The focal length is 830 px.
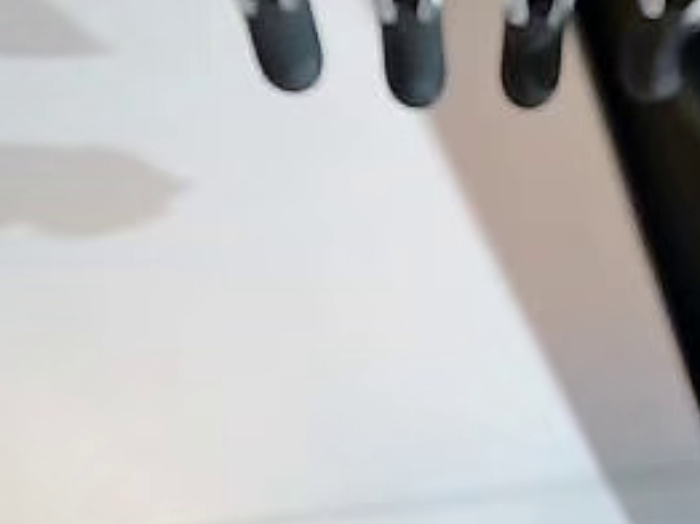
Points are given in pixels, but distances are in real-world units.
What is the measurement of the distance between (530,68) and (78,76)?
14.5cm

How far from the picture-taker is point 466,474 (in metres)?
0.34

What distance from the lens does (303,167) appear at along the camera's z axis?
26.4 cm

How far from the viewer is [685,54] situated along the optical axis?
0.07 m

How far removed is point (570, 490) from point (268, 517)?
0.14 m

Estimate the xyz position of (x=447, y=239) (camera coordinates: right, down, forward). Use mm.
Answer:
(31, -7, 267)

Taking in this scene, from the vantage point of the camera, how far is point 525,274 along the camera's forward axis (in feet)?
0.88

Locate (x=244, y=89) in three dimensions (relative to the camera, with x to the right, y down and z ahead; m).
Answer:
(-0.028, -0.048, 0.252)

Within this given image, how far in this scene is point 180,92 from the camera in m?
0.26

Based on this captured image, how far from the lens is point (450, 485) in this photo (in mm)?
344

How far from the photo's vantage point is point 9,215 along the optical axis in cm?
30.7

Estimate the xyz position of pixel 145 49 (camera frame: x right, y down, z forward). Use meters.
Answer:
(-0.055, -0.058, 0.253)

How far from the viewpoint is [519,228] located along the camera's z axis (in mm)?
258

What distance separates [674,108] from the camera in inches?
8.84
